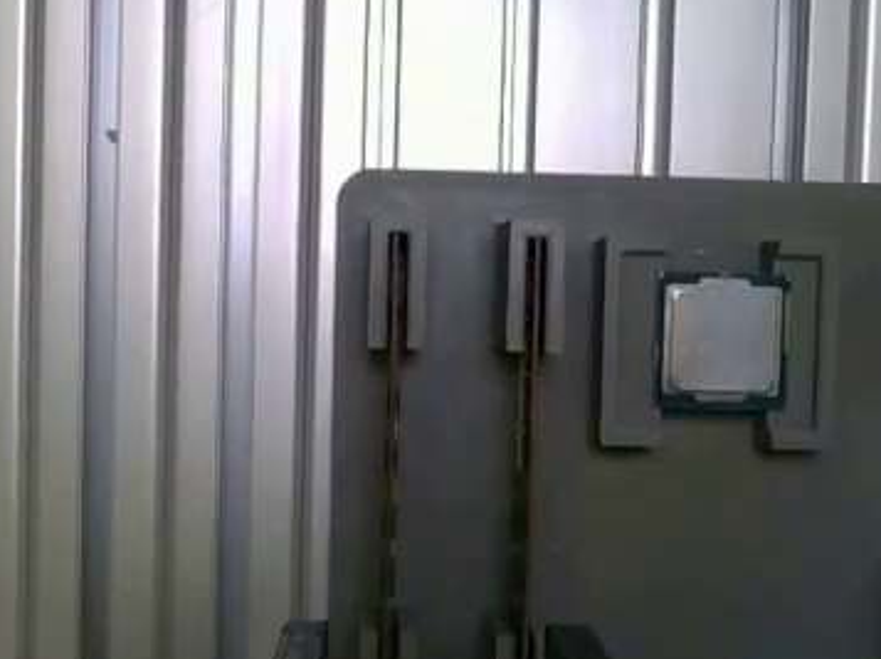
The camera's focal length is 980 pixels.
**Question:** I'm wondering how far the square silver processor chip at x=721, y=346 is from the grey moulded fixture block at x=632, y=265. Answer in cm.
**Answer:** Approx. 3 cm

